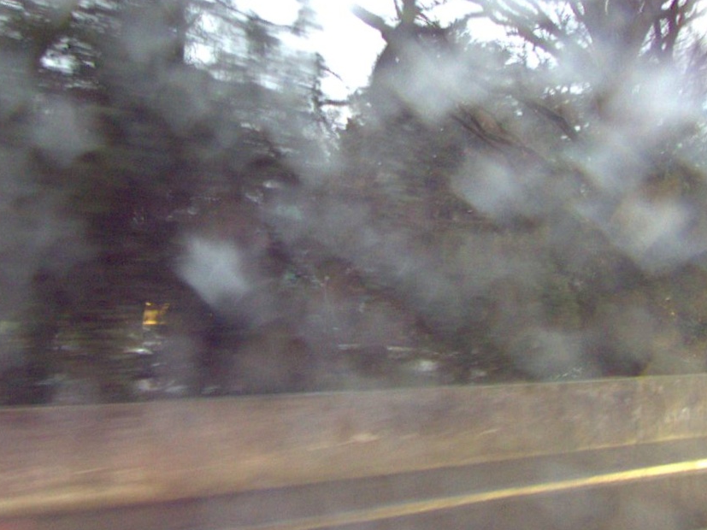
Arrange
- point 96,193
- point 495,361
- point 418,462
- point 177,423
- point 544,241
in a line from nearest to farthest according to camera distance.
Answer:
point 177,423, point 96,193, point 418,462, point 495,361, point 544,241

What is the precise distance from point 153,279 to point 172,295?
0.82ft

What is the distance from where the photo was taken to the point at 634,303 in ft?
43.6

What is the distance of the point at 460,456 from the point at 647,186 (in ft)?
21.4

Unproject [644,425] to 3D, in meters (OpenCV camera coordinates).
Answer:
(3.73, 2.02, 11.42)

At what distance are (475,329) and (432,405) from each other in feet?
7.38

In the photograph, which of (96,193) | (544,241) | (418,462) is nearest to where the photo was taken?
(96,193)

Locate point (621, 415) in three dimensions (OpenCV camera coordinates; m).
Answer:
(3.23, 1.78, 10.72)

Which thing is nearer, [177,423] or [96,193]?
[177,423]

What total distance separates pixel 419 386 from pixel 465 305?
2.51m

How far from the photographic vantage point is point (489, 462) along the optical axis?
9077 mm

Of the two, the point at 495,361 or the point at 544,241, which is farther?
the point at 544,241

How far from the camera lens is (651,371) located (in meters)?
11.7

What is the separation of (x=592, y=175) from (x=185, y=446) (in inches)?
393

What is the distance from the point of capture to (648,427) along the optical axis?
36.1 feet

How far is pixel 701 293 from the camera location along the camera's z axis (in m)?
13.9

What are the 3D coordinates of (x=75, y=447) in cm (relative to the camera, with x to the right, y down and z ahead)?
(-215, 136, 630)

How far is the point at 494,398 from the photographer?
926 cm

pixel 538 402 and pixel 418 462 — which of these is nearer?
pixel 418 462

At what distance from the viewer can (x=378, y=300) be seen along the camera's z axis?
36.1 feet

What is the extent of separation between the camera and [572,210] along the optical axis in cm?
1371

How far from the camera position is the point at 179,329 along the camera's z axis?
8233 millimetres

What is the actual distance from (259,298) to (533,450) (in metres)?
3.48
